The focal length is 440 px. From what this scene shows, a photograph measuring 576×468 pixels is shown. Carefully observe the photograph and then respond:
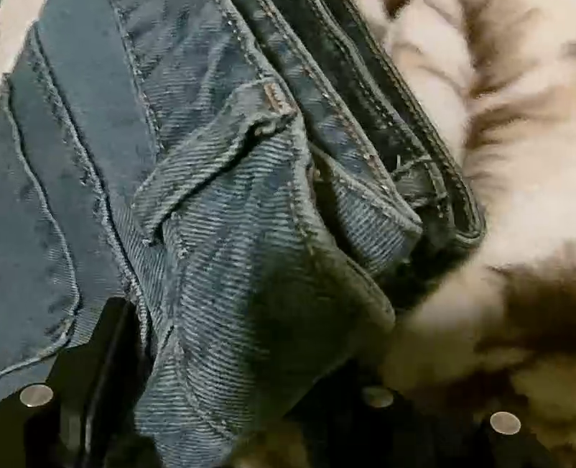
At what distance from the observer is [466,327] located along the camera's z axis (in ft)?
0.552

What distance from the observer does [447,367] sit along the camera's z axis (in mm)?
170

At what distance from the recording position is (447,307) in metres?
0.175

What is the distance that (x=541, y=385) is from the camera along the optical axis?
0.146 m

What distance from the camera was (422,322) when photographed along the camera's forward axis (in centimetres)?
17.9

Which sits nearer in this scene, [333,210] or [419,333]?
[333,210]

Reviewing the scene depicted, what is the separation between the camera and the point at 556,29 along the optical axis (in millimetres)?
148

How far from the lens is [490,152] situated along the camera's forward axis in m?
0.168

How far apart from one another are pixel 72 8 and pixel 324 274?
0.179 m

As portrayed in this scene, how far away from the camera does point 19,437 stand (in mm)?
60

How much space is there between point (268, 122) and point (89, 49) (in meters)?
0.115

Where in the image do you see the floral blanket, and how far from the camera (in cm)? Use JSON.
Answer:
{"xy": [569, 69], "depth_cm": 14.7}

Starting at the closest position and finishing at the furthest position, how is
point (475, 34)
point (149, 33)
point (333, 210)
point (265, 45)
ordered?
point (333, 210), point (265, 45), point (149, 33), point (475, 34)

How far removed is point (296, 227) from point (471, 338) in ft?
0.397

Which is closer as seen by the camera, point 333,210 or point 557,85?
point 333,210

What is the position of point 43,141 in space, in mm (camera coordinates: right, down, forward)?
(-114, -43, 184)

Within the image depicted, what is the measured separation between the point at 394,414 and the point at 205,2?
0.123m

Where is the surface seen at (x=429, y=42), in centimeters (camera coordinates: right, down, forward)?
(6.8, -8.4, 18.3)
